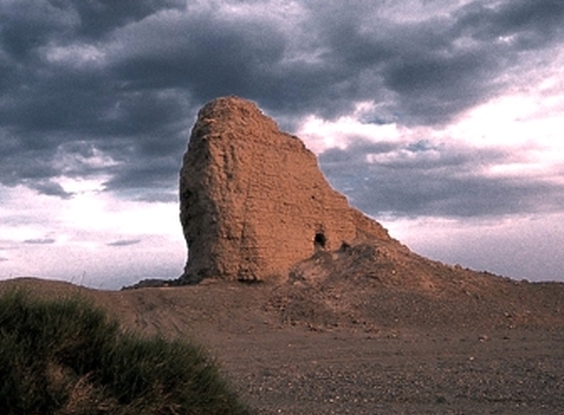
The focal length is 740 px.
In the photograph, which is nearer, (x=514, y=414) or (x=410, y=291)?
(x=514, y=414)

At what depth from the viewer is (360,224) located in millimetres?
31885

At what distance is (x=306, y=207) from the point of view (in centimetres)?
2813

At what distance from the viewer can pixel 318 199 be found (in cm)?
2885

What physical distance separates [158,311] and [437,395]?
12.1 metres

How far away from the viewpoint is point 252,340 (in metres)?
20.9

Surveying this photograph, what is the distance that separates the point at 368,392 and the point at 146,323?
1043cm

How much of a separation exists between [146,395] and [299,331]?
16.0m

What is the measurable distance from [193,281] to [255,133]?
19.2ft

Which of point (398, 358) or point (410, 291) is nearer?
point (398, 358)

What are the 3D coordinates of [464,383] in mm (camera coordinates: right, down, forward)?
(3295, 3210, 13900)

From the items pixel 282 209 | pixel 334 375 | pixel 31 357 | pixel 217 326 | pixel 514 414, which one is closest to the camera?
pixel 31 357

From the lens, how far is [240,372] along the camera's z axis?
15568mm

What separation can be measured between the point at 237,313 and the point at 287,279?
10.9ft

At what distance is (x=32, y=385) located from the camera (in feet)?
20.7

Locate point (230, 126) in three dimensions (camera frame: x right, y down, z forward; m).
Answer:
(-1.85, -2.86, 26.11)

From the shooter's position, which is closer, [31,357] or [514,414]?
[31,357]

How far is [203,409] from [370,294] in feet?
59.3

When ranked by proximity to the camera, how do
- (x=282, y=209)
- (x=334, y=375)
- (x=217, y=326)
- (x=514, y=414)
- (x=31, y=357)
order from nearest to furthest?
(x=31, y=357) < (x=514, y=414) < (x=334, y=375) < (x=217, y=326) < (x=282, y=209)

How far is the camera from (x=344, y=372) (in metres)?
15.6

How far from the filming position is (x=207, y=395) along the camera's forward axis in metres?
7.37

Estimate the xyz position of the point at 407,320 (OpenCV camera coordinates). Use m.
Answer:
(3.88, 3.52, 23.67)

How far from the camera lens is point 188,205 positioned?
27.6 meters
